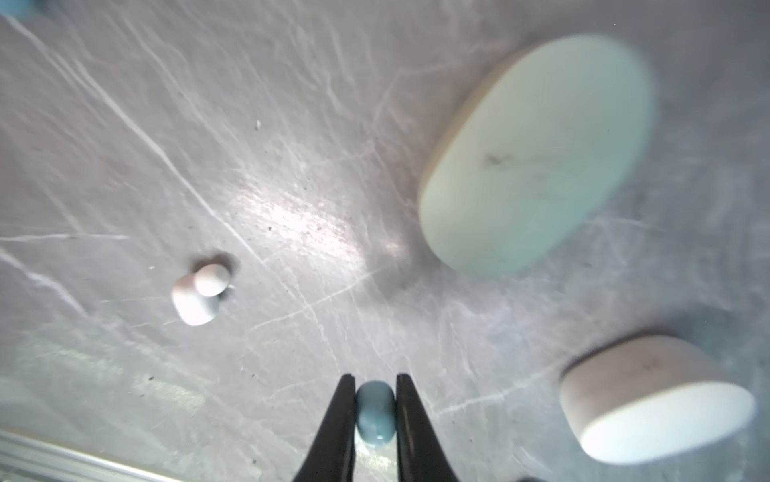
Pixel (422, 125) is 0.0 centimetres above the countertop.
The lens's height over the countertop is 9.3 centimetres.
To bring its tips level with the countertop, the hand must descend 3.3 centimetres.
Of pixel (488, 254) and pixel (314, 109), pixel (314, 109) is lower.
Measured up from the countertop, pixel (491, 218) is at 2.6 centimetres.
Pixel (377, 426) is 4.5 centimetres above the countertop.
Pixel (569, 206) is 2.6 centimetres above the countertop.
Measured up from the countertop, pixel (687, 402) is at 2.5 centimetres.
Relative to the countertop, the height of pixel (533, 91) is 2.5 centimetres.
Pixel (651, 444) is 2.5 centimetres above the countertop.
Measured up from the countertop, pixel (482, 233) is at 2.6 centimetres.
